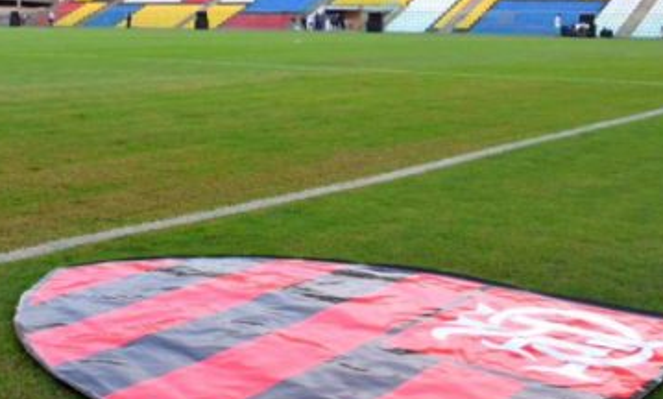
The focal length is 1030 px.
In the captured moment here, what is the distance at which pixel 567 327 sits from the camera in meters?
3.99

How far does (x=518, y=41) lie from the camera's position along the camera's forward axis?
34.3m

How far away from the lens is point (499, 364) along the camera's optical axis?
11.8 ft

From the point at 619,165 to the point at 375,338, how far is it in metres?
4.85

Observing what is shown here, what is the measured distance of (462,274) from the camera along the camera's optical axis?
4758 mm

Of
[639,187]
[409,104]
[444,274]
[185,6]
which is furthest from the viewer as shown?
[185,6]

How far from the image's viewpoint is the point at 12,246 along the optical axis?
499 cm

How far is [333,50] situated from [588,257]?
21253 millimetres

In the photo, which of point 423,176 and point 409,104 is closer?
point 423,176

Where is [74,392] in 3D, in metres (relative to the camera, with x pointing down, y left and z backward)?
(0.61, 0.81, -3.22)

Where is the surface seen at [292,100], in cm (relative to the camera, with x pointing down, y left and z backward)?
(-123, 48, -1274)

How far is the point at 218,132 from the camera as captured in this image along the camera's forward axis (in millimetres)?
9576

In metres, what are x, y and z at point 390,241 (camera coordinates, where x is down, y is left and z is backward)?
(0.22, -0.31, -5.40)

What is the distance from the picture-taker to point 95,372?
338cm

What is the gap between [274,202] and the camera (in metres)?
6.35

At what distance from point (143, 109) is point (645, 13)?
116 feet

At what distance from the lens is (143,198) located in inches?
250

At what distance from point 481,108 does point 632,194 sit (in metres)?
5.46

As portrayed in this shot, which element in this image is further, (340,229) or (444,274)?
(340,229)

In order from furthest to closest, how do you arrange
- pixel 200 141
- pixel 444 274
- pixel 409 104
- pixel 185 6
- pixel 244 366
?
pixel 185 6 → pixel 409 104 → pixel 200 141 → pixel 444 274 → pixel 244 366

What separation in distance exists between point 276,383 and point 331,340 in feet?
1.61

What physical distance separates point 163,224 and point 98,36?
33.3m

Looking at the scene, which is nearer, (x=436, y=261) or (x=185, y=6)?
(x=436, y=261)
